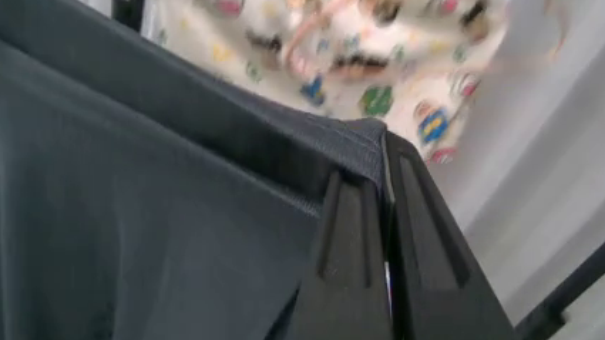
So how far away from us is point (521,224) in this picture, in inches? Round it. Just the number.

42

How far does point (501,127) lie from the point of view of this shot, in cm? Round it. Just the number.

103

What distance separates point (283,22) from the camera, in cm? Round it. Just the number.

50

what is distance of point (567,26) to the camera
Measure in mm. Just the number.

872

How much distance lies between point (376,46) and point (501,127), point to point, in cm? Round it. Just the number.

60

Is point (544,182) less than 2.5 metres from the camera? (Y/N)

Y

